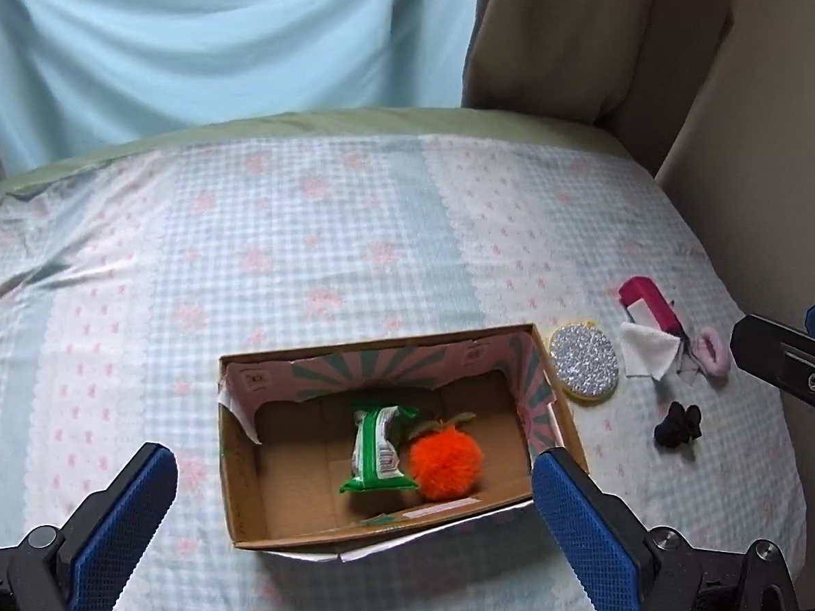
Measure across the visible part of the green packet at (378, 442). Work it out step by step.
True size: about 8.2 cm
Endpoints: (378, 490), (379, 407)
Size in pixels = sqrt((379 - 378)^2 + (490 - 407)^2) = 83 px
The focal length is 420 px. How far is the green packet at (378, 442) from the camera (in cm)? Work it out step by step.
Distance = focal length * true size / size in pixels = 420 * 8.2 / 83 = 41.5 cm
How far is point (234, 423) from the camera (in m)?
0.372
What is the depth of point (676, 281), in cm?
57.8
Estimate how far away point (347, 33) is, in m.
0.806
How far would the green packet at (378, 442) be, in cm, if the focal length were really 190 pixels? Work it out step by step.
Distance = focal length * true size / size in pixels = 190 * 8.2 / 83 = 18.8 cm
